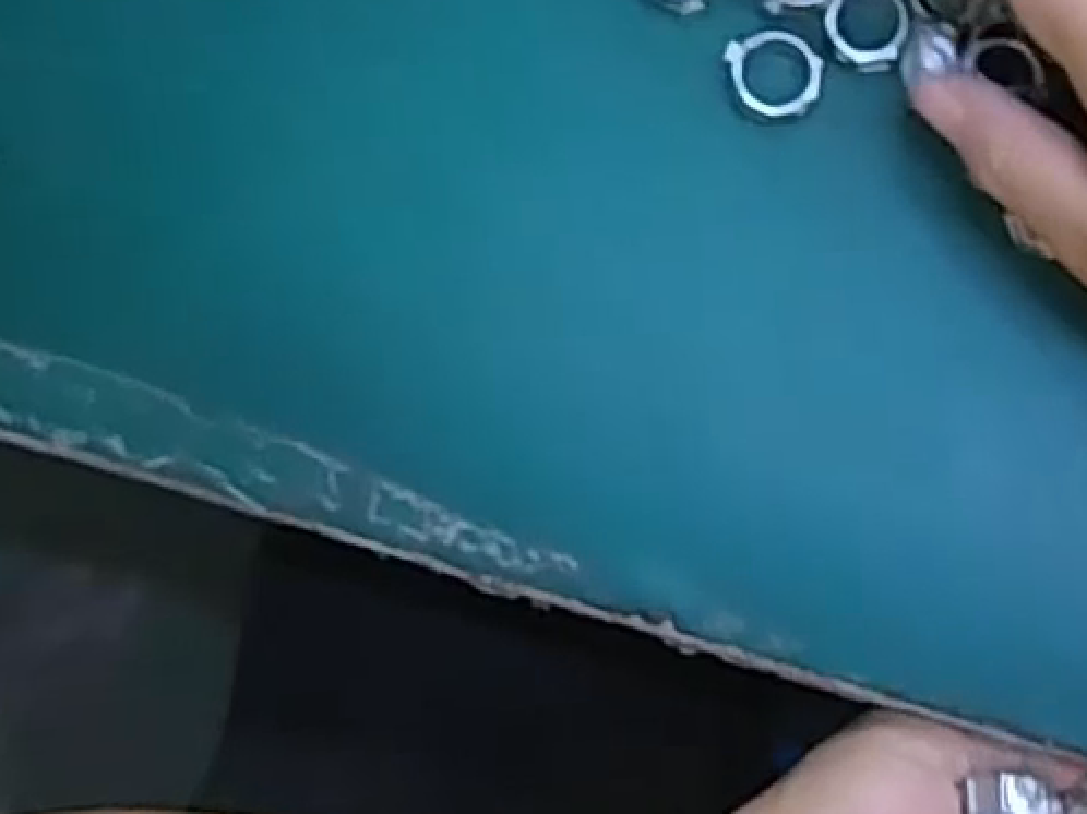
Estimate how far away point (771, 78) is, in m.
0.33
